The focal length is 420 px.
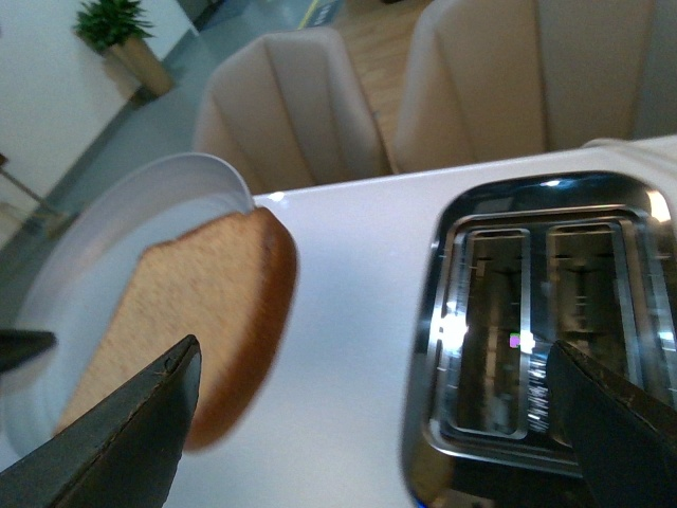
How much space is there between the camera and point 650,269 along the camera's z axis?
245 millimetres

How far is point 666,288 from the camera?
23.2 cm

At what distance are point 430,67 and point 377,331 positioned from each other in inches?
16.80

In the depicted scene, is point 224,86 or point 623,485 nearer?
point 623,485

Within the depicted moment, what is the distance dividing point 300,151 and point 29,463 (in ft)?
2.900

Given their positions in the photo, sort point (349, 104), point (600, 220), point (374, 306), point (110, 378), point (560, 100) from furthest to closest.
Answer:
point (349, 104) > point (560, 100) > point (374, 306) > point (600, 220) > point (110, 378)

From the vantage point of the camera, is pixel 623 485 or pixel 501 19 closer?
pixel 623 485

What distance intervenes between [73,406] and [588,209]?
34.7 cm

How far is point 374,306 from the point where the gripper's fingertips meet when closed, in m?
0.474

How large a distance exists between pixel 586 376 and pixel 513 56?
64.4cm

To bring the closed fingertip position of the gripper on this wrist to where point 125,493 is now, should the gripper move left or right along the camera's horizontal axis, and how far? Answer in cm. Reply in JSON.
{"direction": "left", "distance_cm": 4.4}

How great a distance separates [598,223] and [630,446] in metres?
0.251

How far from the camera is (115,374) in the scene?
22.7cm

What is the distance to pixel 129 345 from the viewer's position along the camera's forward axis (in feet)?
0.768

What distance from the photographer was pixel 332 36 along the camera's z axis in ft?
2.589

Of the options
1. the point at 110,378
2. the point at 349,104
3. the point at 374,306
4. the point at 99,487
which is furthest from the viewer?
the point at 349,104

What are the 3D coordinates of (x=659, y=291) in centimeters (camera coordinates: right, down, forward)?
(18.0, 1.8, 23.4)

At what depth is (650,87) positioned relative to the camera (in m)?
0.595

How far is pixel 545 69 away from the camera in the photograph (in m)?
0.628

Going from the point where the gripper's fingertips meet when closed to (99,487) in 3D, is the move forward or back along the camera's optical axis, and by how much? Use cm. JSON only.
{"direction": "back", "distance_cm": 3.6}

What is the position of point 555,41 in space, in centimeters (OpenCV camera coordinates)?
(31.7, -31.6, 60.8)

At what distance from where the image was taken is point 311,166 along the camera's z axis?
3.024 feet

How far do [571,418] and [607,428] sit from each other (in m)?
0.011

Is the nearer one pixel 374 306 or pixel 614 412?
pixel 614 412

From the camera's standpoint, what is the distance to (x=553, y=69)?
0.627 meters

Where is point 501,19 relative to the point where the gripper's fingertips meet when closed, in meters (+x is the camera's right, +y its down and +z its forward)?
(0.222, -0.360, 0.488)

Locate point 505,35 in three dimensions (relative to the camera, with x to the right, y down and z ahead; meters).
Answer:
(0.238, -0.319, 0.596)
